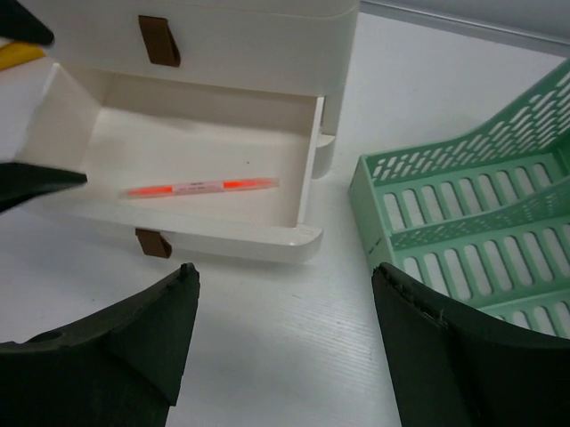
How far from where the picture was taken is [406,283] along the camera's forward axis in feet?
0.375

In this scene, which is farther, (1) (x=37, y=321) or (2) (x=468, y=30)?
(2) (x=468, y=30)

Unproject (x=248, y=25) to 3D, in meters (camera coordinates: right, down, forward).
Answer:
(-0.026, -0.123, 0.225)

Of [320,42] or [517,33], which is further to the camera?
[517,33]

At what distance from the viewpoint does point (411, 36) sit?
1.630 feet

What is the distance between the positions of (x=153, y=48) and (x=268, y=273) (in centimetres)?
24.2

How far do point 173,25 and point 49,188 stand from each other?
135mm

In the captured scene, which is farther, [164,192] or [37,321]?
[37,321]

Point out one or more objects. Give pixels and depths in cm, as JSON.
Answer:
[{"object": "orange pen", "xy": [200, 187], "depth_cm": 33.3}, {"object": "open drawer", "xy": [223, 235], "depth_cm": 25.3}]

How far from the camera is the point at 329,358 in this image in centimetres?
35.7

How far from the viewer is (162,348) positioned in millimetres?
103

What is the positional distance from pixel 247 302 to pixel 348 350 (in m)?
0.117

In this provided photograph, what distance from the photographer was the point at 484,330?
7.6 cm

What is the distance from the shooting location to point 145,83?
0.365 meters

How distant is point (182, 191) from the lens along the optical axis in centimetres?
33.3

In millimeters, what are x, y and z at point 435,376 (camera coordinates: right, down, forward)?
(36, 40, 86)

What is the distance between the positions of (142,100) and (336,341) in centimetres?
32.1

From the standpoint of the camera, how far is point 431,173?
409 millimetres
